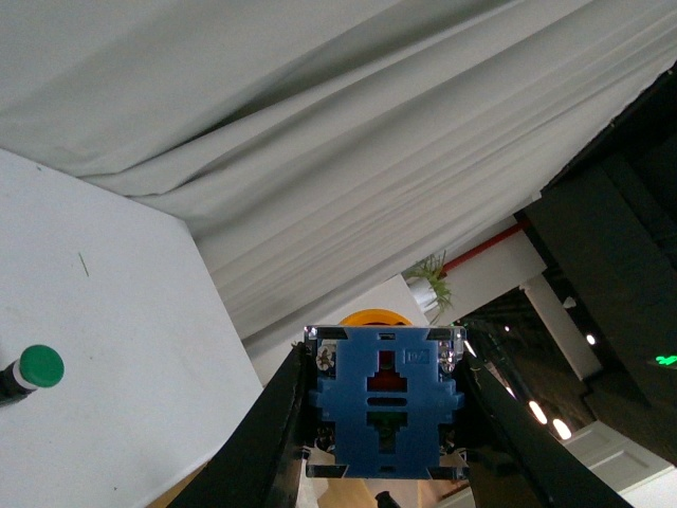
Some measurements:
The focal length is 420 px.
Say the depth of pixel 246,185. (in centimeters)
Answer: It's 86.1 centimeters away.
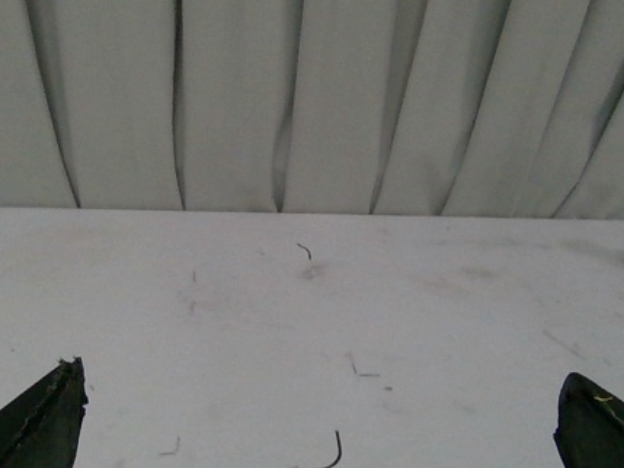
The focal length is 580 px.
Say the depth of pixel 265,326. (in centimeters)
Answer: It's 51.9 centimeters away.
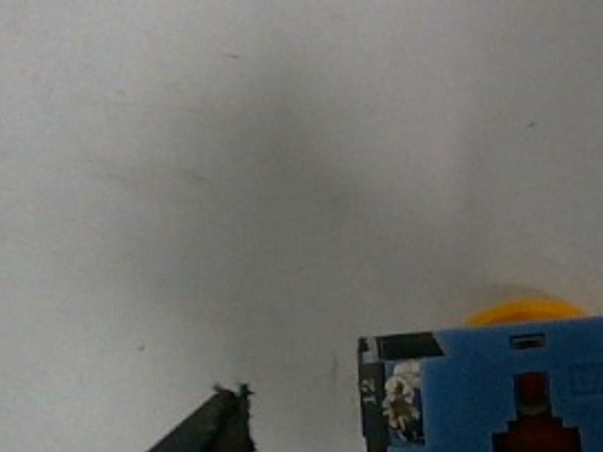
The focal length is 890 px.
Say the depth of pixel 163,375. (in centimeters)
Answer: It's 17.0 centimeters away.
